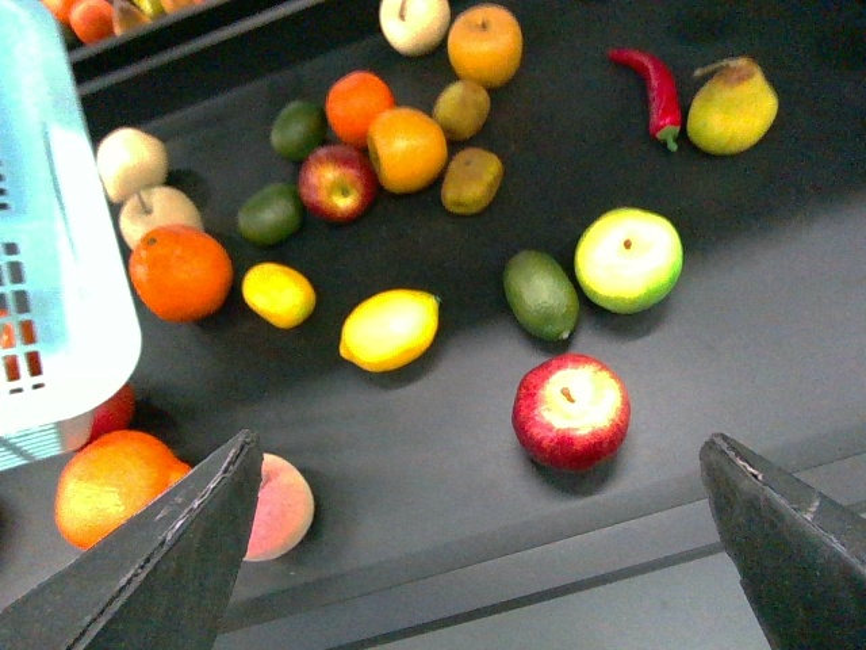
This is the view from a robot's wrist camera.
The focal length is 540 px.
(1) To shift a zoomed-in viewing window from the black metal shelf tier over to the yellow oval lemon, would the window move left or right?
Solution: left
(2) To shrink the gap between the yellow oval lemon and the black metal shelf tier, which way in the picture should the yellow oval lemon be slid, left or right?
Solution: right
